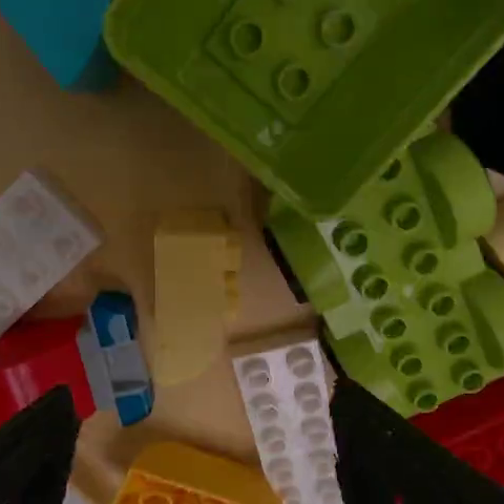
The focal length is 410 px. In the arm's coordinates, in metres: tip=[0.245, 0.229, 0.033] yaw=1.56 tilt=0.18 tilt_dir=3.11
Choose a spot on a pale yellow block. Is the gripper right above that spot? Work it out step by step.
Pale yellow block: pixel (188, 300)
Where the gripper would land: (204, 345)
Gap right in the picture ≈ -0.004 m
Gap up in the picture ≈ 0.014 m
Picture right, in the arm's axes = (cos(yaw), sin(yaw)) = (cos(1.56), sin(1.56)) = (0.011, 1.000)
Picture up, in the arm's axes = (-sin(yaw), cos(yaw)) = (-1.000, 0.011)
Move = gap right × picture right + gap up × picture up = -0.004 × (0.011, 1.000) + 0.014 × (-1.000, 0.011) = (-0.014, -0.004) m
Target = tip + move = (0.245, 0.229) + (-0.014, -0.004) = (0.231, 0.225) m
Distance to move = √((-0.014)² + (-0.004)²) = 0.015 m
Lined up (within 0.02 m)? 0.015 < 0.02, so yes
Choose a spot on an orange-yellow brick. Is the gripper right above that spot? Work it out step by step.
Orange-yellow brick: pixel (173, 485)
Where the gripper would land: (204, 345)
Gap right in the picture ≈ -0.012 m
Gap up in the picture ≈ -0.066 m
Picture right, in the arm's axes = (cos(yaw), sin(yaw)) = (cos(1.56), sin(1.56)) = (0.011, 1.000)
Picture up, in the arm's axes = (-sin(yaw), cos(yaw)) = (-1.000, 0.011)
Move = gap right × picture right + gap up × picture up = -0.012 × (0.011, 1.000) + (-0.066) × (-1.000, 0.011) = (0.066, -0.013) m
Target = tip + move = (0.245, 0.229) + (0.066, -0.013) = (0.311, 0.216) m
Distance to move = √(0.066² + (-0.013)²) = 0.067 m
Lined up (within 0.02 m)? 0.067 ≥ 0.02, so no
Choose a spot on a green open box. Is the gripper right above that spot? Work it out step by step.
Green open box: pixel (290, 96)
Where the gripper would land: (204, 345)
Gap right in the picture ≈ 0.023 m
Gap up in the picture ≈ 0.070 m
Picture right, in the arm's axes = (cos(yaw), sin(yaw)) = (cos(1.56), sin(1.56)) = (0.011, 1.000)
Picture up, in the arm's axes = (-sin(yaw), cos(yaw)) = (-1.000, 0.011)
Move = gap right × picture right + gap up × picture up = 0.023 × (0.011, 1.000) + 0.070 × (-1.000, 0.011) = (-0.070, 0.024) m
Target = tip + move = (0.245, 0.229) + (-0.070, 0.024) = (0.175, 0.253) m
Distance to move = √((-0.070)² + 0.024²) = 0.074 m
Lined up (within 0.02 m)? 0.074 ≥ 0.02, so no
